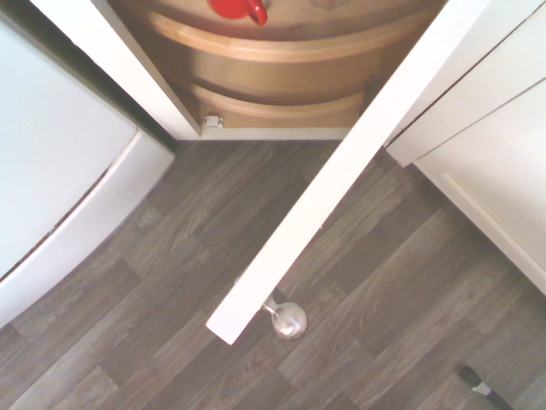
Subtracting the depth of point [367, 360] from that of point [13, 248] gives -0.341 m.
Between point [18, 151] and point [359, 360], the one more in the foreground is point [18, 151].
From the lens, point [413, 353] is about 1.076 m away.
